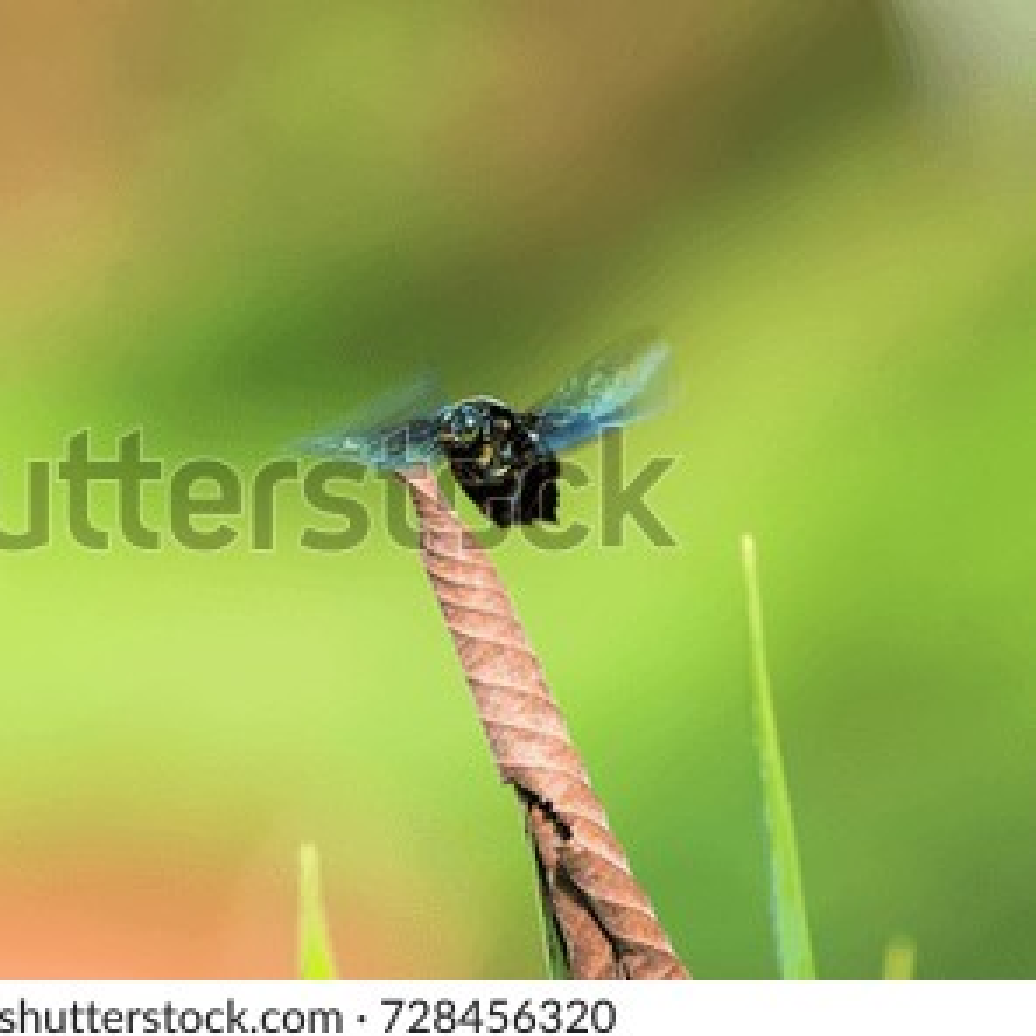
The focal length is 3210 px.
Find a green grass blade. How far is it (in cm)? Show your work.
Pixel: (775, 799)
Edges: (743, 537), (799, 978)
Apparent span = √((799 − 743)² + (978 − 537)²) = 445 px
Real span ≈ 5.3 cm
Distance = focal length × real span / apparent span = 3210 × 5.3 / 445 = 38.2 cm
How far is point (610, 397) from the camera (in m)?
0.548
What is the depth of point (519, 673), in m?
0.383
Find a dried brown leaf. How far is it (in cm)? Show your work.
Pixel: (540, 757)
Edges: (414, 474), (635, 974)
Apparent span = √((635 − 414)² + (974 − 474)²) = 547 px
Real span ≈ 6.6 cm
Distance = focal length × real span / apparent span = 3210 × 6.6 / 547 = 38.7 cm
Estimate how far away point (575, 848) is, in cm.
38.3
